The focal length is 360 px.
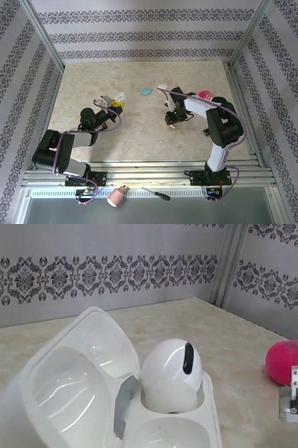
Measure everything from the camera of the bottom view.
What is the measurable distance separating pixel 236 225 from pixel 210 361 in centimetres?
42.5

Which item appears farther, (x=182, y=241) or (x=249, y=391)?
(x=182, y=241)

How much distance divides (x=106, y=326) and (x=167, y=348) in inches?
0.75

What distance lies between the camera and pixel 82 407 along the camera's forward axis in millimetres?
66

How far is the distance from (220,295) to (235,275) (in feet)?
0.20

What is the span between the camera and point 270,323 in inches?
33.64

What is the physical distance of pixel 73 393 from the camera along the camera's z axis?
6.7 centimetres

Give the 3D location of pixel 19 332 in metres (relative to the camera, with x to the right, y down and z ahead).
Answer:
(-0.193, -0.005, 0.547)

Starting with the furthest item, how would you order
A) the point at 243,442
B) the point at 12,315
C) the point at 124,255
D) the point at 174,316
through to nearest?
the point at 174,316 → the point at 124,255 → the point at 12,315 → the point at 243,442

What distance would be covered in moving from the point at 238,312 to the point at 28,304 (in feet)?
1.76

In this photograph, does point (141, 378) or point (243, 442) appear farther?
point (243, 442)

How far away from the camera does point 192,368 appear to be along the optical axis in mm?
87

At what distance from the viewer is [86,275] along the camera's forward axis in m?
0.63

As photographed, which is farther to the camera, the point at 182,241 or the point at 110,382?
the point at 182,241

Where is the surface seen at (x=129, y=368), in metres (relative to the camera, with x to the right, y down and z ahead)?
(-0.005, 0.008, 0.094)

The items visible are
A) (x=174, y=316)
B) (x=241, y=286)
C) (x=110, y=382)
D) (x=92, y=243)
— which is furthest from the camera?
(x=241, y=286)

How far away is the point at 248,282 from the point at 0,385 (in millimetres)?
647

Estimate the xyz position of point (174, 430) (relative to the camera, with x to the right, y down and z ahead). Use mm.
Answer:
(5, 19, 71)

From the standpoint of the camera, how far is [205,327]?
0.71 meters

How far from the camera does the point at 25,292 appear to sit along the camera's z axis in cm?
56.0

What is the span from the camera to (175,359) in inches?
3.36

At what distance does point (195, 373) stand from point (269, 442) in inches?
14.11

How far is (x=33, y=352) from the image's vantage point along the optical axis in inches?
19.61
